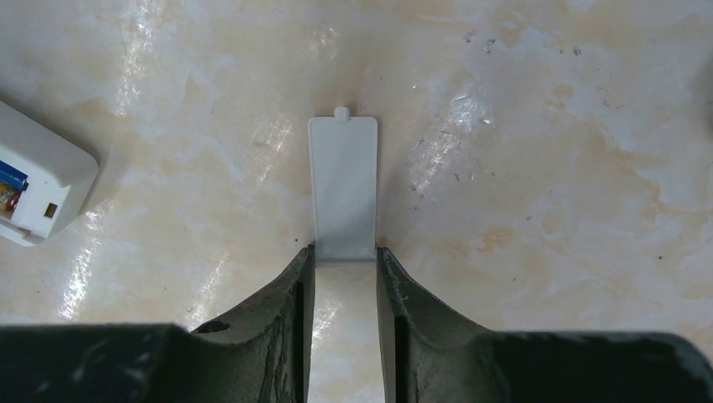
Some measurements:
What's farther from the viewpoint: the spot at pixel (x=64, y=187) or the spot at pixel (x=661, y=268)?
spot at pixel (x=661, y=268)
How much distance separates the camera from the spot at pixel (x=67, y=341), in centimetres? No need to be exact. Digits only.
3
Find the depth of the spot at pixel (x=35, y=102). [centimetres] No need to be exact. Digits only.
12
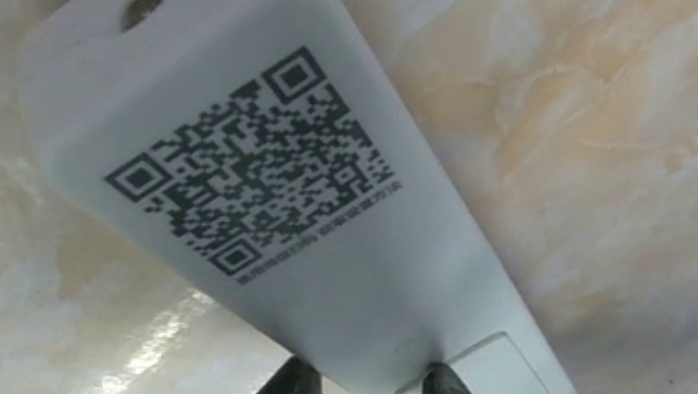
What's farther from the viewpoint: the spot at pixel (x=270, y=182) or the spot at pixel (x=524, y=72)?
spot at pixel (x=524, y=72)
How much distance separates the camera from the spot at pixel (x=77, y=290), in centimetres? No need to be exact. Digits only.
13
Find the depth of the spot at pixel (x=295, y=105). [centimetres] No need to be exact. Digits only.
9
